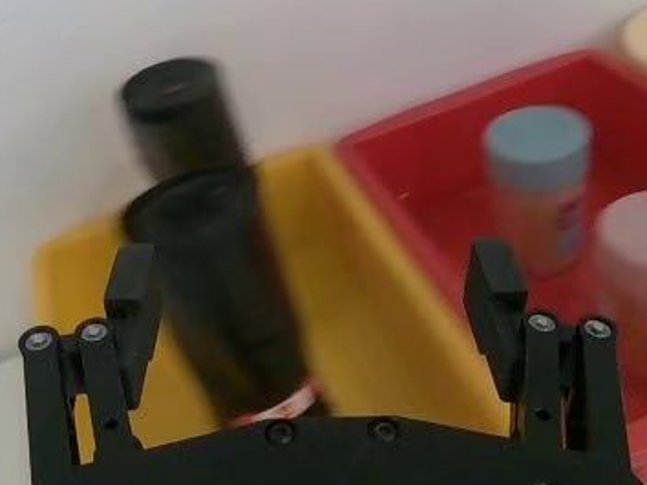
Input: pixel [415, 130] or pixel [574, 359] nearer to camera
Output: Pixel [574, 359]
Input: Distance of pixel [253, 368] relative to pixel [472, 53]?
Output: Approx. 290 mm
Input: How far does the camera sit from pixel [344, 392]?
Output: Approx. 348 mm
